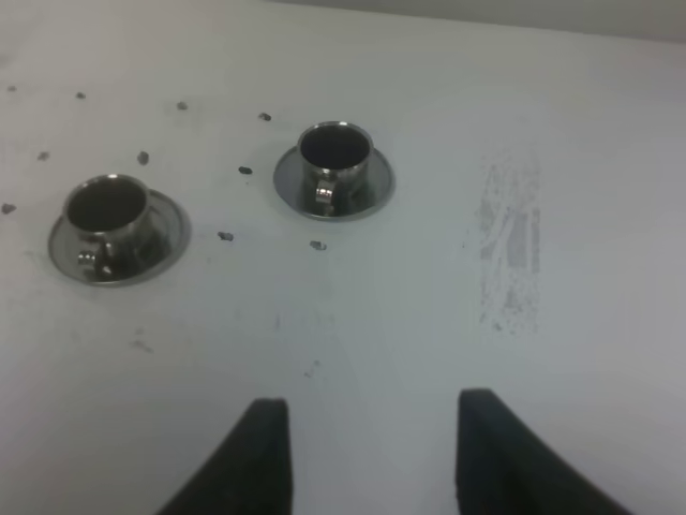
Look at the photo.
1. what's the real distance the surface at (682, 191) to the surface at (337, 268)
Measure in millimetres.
287 millimetres.
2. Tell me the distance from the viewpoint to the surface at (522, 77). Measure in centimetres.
62.1 centimetres.
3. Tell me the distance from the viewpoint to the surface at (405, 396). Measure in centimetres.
40.1 centimetres.
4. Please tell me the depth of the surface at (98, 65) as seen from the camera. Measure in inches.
24.7 inches.
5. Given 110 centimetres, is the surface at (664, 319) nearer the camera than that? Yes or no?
Yes.
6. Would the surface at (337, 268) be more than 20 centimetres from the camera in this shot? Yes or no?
Yes.
